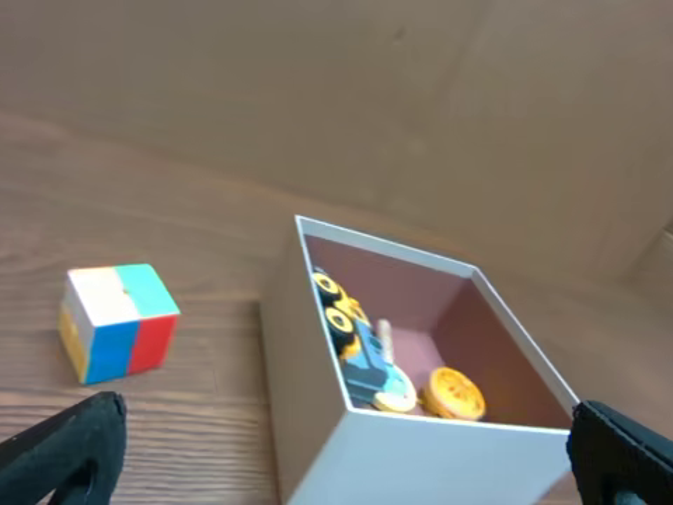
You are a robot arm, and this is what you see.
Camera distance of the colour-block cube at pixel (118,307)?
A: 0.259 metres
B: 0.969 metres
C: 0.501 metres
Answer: A
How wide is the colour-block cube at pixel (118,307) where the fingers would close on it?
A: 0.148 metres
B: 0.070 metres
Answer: B
